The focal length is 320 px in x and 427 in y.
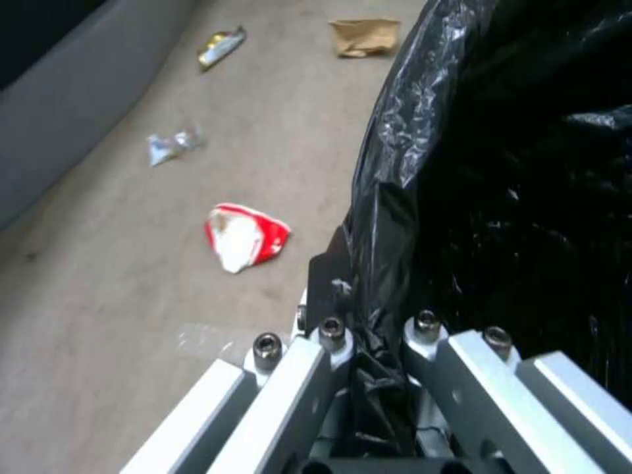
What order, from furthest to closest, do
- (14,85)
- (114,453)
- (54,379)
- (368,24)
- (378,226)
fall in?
(368,24) → (14,85) → (54,379) → (114,453) → (378,226)

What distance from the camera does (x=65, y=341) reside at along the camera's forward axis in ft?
1.858

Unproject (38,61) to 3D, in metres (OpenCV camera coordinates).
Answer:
(-0.588, -0.291, 0.685)

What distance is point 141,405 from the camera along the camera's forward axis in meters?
0.489

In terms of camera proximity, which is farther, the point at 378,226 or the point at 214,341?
the point at 214,341

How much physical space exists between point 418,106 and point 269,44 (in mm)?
1075

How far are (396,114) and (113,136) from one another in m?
0.968

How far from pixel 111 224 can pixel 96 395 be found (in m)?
0.311

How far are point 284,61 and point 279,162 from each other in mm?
378

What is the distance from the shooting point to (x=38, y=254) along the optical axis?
2.224 feet

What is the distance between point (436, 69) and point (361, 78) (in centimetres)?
86.3

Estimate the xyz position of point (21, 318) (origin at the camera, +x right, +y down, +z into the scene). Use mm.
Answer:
(-543, 104, 597)

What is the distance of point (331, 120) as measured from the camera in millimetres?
834

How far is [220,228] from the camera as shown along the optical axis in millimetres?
619

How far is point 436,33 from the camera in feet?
0.420

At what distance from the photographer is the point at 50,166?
2.517ft

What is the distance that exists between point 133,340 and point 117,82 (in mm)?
601

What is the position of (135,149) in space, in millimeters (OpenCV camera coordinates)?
(-467, -185, 843)

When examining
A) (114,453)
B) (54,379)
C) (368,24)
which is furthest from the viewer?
(368,24)

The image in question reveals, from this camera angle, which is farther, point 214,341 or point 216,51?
point 216,51

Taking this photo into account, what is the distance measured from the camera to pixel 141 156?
824 mm

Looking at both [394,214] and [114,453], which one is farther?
[114,453]

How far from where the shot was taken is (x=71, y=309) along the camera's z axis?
0.600m
